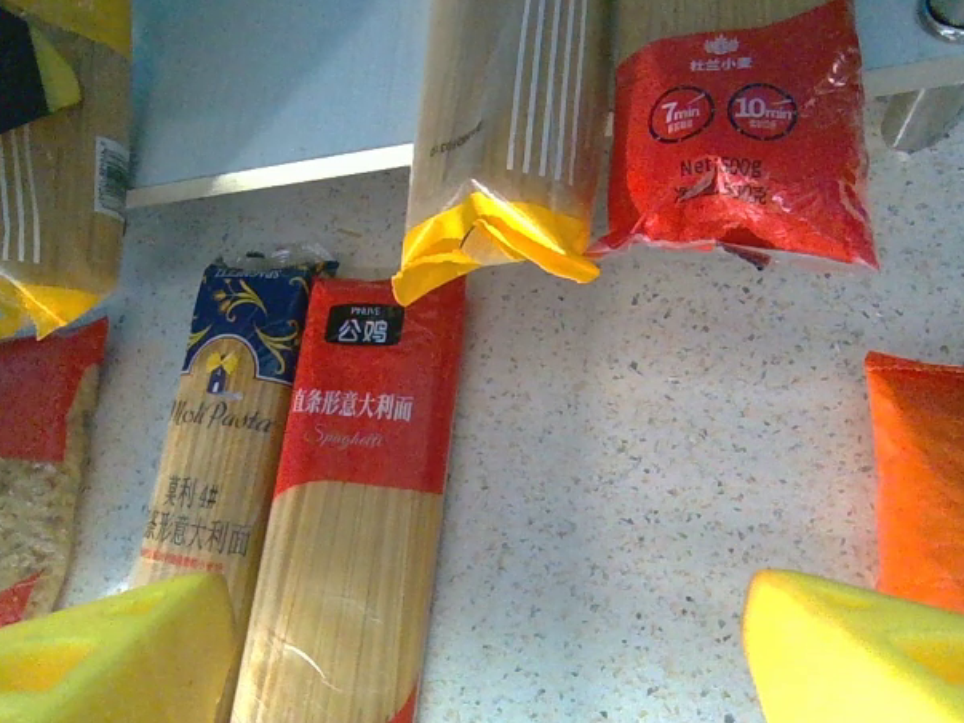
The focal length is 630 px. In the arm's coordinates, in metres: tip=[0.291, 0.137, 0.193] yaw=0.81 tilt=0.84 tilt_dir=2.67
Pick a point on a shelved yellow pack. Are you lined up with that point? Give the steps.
Shelved yellow pack: pixel (507, 111)
Where the gripper would land if it went straight down: (619, 594)
Offset right in the picture ≈ -0.014 m
Offset up in the picture ≈ 0.161 m
Picture right, in the arm's axes = (cos(yaw), sin(yaw)) = (cos(0.81), sin(0.81)) = (0.689, 0.724)
Picture up, in the arm's axes = (-sin(yaw), cos(yaw)) = (-0.724, 0.689)
Move = offset right · picture right + offset up · picture up = -0.014 · (0.689, 0.724) + 0.161 · (-0.724, 0.689) = (-0.126, 0.101) m
New position = tip + move = (0.291, 0.137) + (-0.126, 0.101) = (0.165, 0.238) m
Length of the move = √((-0.126)² + 0.101²) = 0.161 m
Lined up (within 0.02 m)? 0.161 ≥ 0.02, so no
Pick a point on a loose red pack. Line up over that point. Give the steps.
Loose red pack: pixel (355, 511)
Where the gripper would land if it went straight down: (619, 594)
Offset right in the picture ≈ -0.107 m
Offset up in the picture ≈ 0.036 m
Picture right, in the arm's axes = (cos(yaw), sin(yaw)) = (cos(0.81), sin(0.81)) = (0.689, 0.724)
Picture up, in the arm's axes = (-sin(yaw), cos(yaw)) = (-0.724, 0.689)
Move = offset right · picture right + offset up · picture up = -0.107 · (0.689, 0.724) + 0.036 · (-0.724, 0.689) = (-0.100, -0.053) m
New position = tip + move = (0.291, 0.137) + (-0.100, -0.053) = (0.191, 0.084) m
Length of the move = √((-0.100)² + (-0.053)²) = 0.113 m
Lined up before moving (within 0.02 m)? 0.113 ≥ 0.02, so no
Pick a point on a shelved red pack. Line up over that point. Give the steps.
Shelved red pack: pixel (731, 141)
Where the gripper would land if it went straight down: (619, 594)
Offset right in the picture ≈ 0.056 m
Offset up in the picture ≈ 0.132 m
Picture right, in the arm's axes = (cos(yaw), sin(yaw)) = (cos(0.81), sin(0.81)) = (0.689, 0.724)
Picture up, in the arm's axes = (-sin(yaw), cos(yaw)) = (-0.724, 0.689)
Move = offset right · picture right + offset up · picture up = 0.056 · (0.689, 0.724) + 0.132 · (-0.724, 0.689) = (-0.057, 0.131) m
New position = tip + move = (0.291, 0.137) + (-0.057, 0.131) = (0.234, 0.268) m
Length of the move = √((-0.057)² + 0.131²) = 0.143 m
Lined up before moving (within 0.02 m)? 0.143 ≥ 0.02, so no
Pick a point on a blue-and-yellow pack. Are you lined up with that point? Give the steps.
Blue-and-yellow pack: pixel (227, 463)
Where the gripper would land if it went straight down: (619, 594)
Offset right in the picture ≈ -0.175 m
Offset up in the picture ≈ 0.060 m
Picture right, in the arm's axes = (cos(yaw), sin(yaw)) = (cos(0.81), sin(0.81)) = (0.689, 0.724)
Picture up, in the arm's axes = (-sin(yaw), cos(yaw)) = (-0.724, 0.689)
Move = offset right · picture right + offset up · picture up = -0.175 · (0.689, 0.724) + 0.060 · (-0.724, 0.689) = (-0.164, -0.085) m
New position = tip + move = (0.291, 0.137) + (-0.164, -0.085) = (0.127, 0.052) m
Length of the move = √((-0.164)² + (-0.085)²) = 0.185 m
Lined up (within 0.02 m)? 0.185 ≥ 0.02, so no
